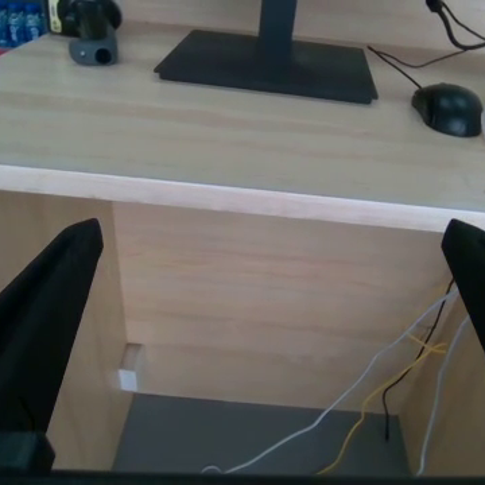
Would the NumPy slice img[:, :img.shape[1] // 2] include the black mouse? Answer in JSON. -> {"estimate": "no"}
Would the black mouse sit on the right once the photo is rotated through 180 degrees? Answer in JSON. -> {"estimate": "no"}
